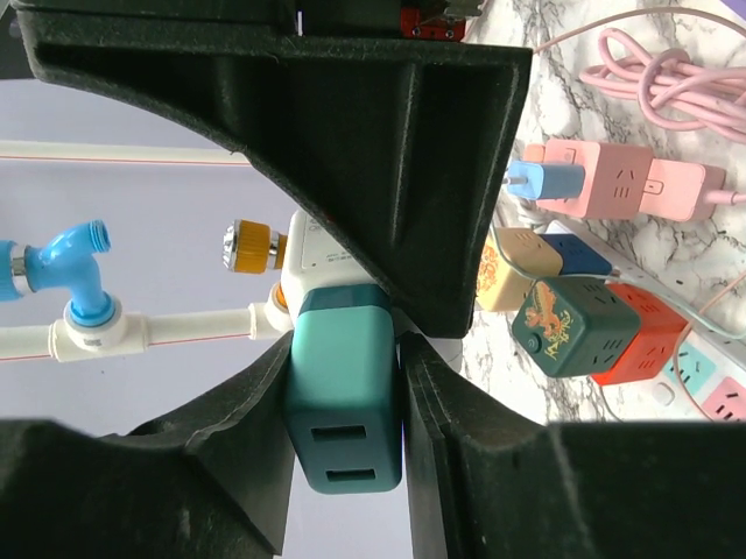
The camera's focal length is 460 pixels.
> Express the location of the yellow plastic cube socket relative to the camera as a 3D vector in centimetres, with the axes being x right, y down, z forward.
(10.3, 0.4, 36.8)
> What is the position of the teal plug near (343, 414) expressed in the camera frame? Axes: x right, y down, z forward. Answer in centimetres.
(-0.8, 3.0, 10.5)
